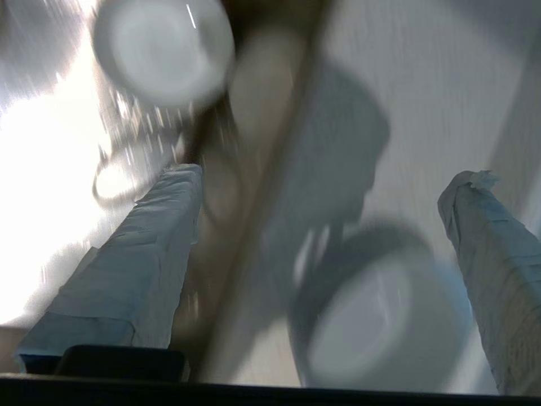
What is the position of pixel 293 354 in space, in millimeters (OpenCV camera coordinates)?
(15, 98, 231)

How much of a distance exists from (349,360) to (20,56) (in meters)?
0.367

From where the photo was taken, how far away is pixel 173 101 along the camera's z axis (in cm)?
35.9

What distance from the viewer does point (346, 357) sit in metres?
0.247

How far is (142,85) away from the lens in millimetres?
349

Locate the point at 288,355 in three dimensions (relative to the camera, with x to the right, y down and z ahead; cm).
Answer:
(1.2, 9.8, 23.0)

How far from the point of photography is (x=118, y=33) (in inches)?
13.07

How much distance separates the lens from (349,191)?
228 millimetres

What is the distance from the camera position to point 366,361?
9.96 inches

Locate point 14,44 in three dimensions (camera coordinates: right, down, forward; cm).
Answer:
(-21.8, -13.5, 31.6)

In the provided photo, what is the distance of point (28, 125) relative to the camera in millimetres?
331

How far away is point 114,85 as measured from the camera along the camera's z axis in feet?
1.135

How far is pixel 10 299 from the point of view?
0.337 meters
